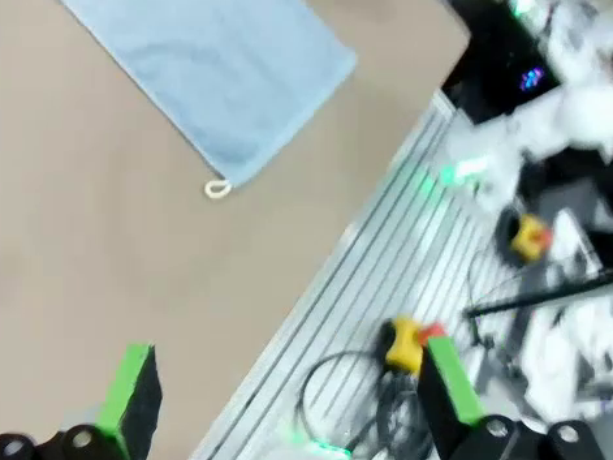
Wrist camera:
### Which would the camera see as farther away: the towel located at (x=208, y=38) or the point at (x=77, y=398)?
The towel located at (x=208, y=38)

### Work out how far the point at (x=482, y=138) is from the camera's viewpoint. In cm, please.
97.0 centimetres

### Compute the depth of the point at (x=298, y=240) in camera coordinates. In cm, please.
57.1 centimetres

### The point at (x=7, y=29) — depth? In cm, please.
41.4 centimetres

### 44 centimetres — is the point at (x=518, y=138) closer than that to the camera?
No

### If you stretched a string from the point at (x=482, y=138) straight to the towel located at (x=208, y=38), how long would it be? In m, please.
0.649 metres

